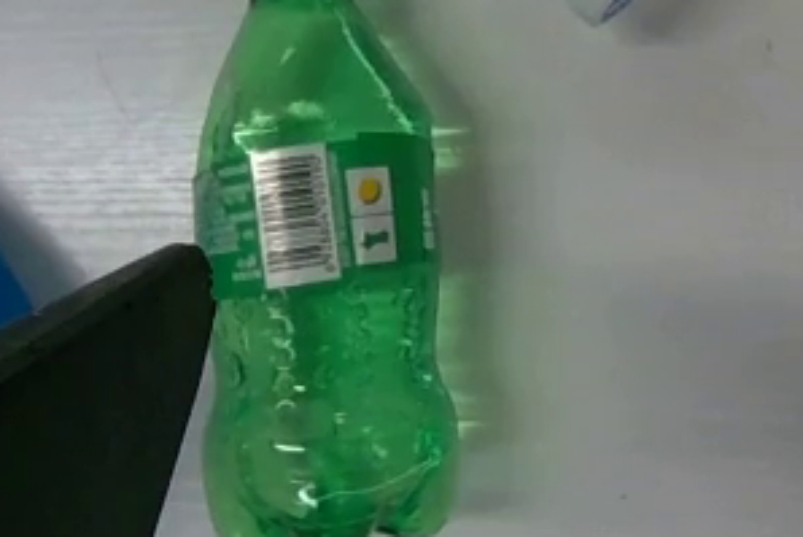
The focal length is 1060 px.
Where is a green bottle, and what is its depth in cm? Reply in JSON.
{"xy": [330, 449], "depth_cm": 24.0}
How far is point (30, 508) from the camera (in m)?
0.10
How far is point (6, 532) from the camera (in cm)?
9.5
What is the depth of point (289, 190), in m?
0.24
